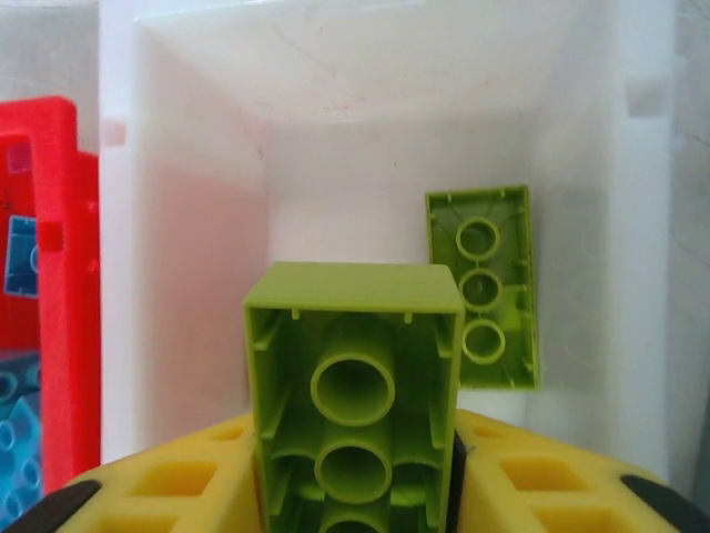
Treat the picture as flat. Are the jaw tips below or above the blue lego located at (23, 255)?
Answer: below
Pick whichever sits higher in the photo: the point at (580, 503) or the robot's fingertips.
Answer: the robot's fingertips
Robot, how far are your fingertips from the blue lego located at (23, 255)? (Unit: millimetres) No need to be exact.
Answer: 156
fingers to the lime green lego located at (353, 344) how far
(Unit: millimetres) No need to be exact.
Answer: 33
